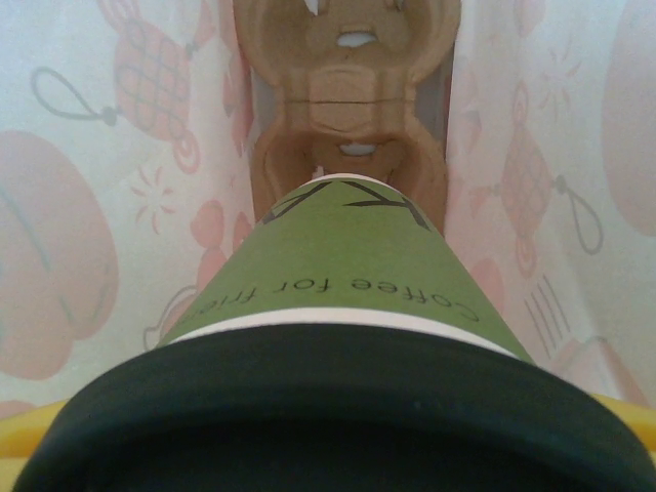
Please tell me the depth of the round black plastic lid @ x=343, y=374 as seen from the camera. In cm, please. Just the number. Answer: 4
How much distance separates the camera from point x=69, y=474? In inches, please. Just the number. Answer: 2
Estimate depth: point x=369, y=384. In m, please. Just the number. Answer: 0.04
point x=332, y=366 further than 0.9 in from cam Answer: yes
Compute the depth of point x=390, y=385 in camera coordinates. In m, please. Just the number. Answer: 0.04
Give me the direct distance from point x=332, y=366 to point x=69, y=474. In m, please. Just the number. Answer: 0.04
